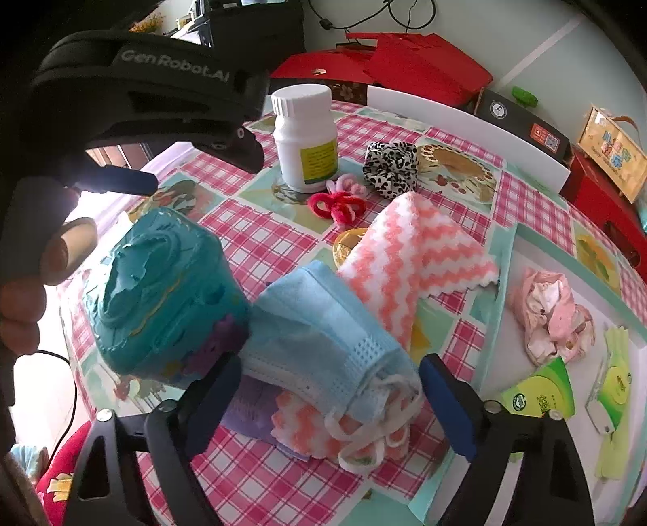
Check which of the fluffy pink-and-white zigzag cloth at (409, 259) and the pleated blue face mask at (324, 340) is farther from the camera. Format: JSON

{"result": "fluffy pink-and-white zigzag cloth"}

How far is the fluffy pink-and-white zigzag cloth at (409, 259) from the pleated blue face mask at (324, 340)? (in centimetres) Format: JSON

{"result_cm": 7.5}

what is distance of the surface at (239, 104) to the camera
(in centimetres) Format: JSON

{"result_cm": 5.6}

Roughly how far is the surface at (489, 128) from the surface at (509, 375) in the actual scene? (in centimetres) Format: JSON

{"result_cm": 38.1}

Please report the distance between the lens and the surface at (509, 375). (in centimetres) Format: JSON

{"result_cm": 12.8}

